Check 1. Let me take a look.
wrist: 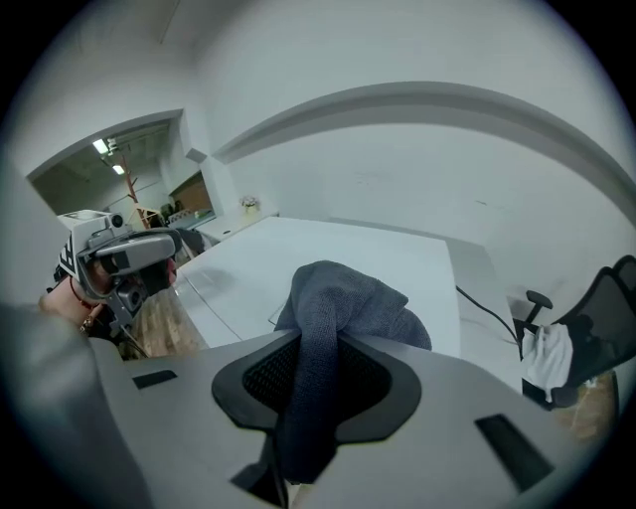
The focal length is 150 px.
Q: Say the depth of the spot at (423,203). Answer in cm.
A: 69.1 cm
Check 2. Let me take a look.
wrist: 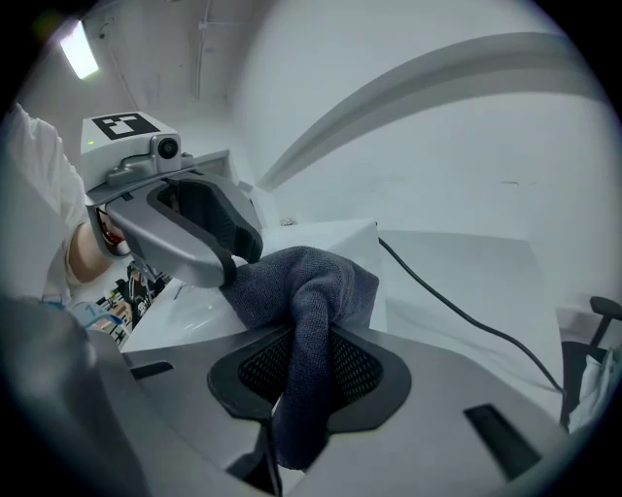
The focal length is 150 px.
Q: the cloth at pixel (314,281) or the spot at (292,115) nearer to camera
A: the cloth at pixel (314,281)
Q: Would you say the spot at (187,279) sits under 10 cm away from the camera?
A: yes
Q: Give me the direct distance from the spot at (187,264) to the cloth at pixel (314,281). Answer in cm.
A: 8.2 cm
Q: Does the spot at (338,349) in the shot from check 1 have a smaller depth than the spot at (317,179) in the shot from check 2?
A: yes
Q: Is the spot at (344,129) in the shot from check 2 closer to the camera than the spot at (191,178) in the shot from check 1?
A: yes
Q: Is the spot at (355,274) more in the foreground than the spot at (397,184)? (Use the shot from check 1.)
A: yes
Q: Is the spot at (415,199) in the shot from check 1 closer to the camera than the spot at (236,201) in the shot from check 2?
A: no
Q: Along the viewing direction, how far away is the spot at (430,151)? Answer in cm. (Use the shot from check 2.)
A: 46.8 cm
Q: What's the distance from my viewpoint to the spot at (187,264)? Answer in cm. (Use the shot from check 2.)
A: 6.3 cm
